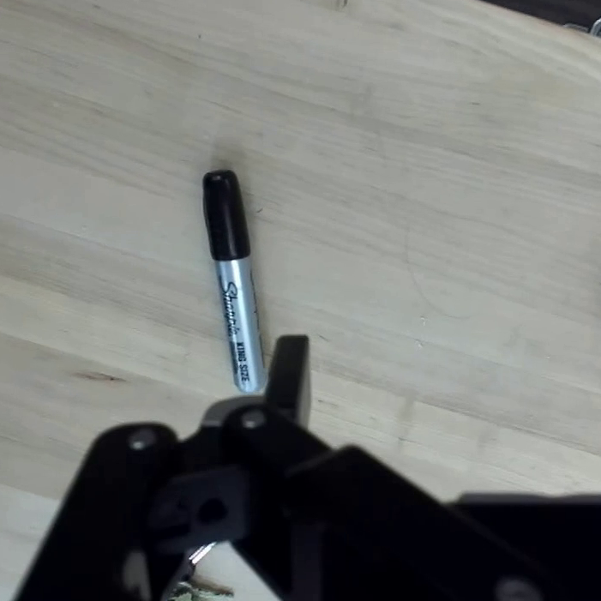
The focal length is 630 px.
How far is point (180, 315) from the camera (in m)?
0.407
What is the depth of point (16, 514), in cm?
48.3
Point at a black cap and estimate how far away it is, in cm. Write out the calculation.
Position in the image: (224, 209)
Edges: (216, 171), (232, 259)
Size in the image = √((232 - 216)² + (259 - 171)²) = 89 px
True size ≈ 5.1 cm
Distance from the camera = focal length · true size / size in the image = 630 · 5.1 / 89 = 36.1 cm
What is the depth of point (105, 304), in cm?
41.0
